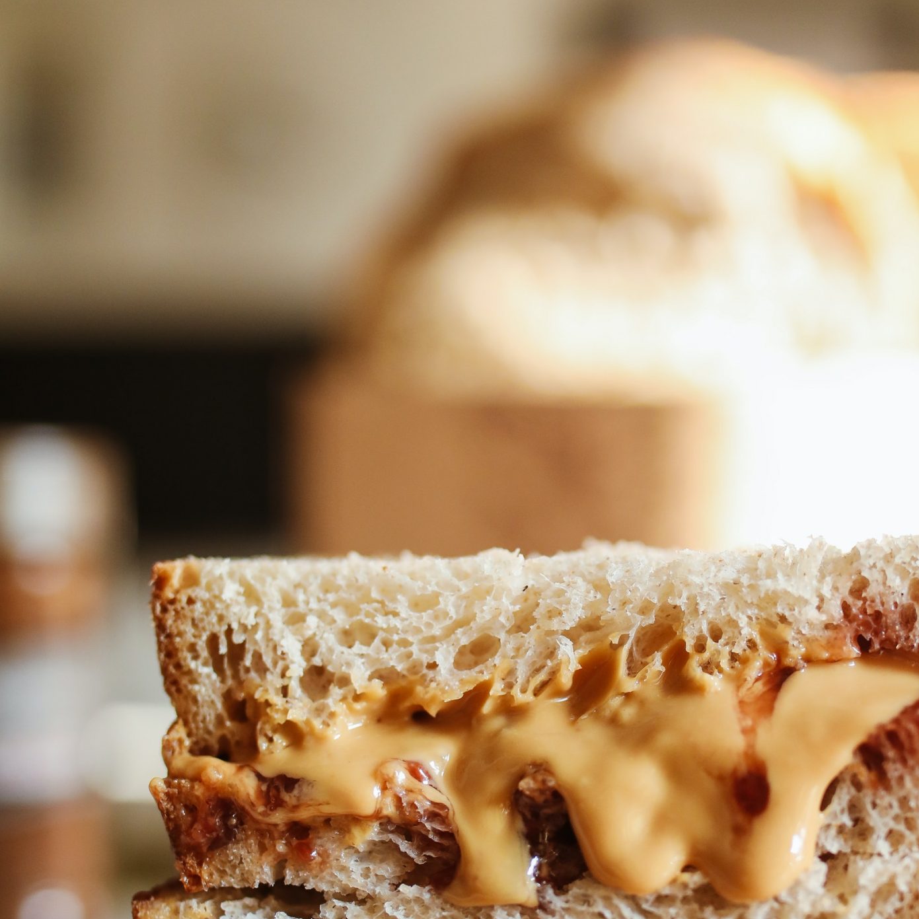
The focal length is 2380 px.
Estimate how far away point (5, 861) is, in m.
0.609
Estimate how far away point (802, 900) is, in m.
0.385
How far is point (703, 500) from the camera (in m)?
0.539
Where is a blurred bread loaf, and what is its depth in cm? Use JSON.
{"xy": [650, 238], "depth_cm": 59.5}
